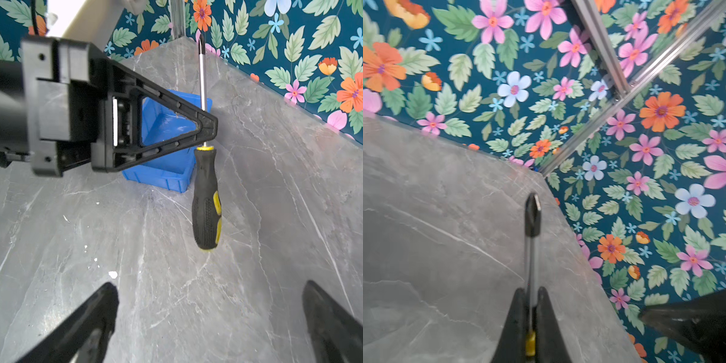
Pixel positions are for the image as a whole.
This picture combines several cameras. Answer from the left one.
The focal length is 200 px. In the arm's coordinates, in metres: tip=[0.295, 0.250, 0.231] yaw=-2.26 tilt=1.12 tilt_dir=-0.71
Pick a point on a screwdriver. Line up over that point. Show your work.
Screwdriver: pixel (205, 201)
Spot straight below the gripper: (198, 322)
Error right in the image ≈ 0.002 m
Error up in the image ≈ 0.057 m
Image right, in the arm's axes = (cos(yaw), sin(yaw)) = (cos(-2.26), sin(-2.26)) = (-0.636, -0.772)
Image up, in the arm's axes = (-sin(yaw), cos(yaw)) = (0.772, -0.636)
Move = error right × image right + error up × image up = 0.002 × (-0.636, -0.772) + 0.057 × (0.772, -0.636) = (0.043, -0.038) m
Target = tip + move = (0.295, 0.250) + (0.043, -0.038) = (0.338, 0.212) m
Length of the move = √(0.043² + (-0.038)²) = 0.057 m
Already lined up (within 0.02 m)? 0.057 ≥ 0.02, so no
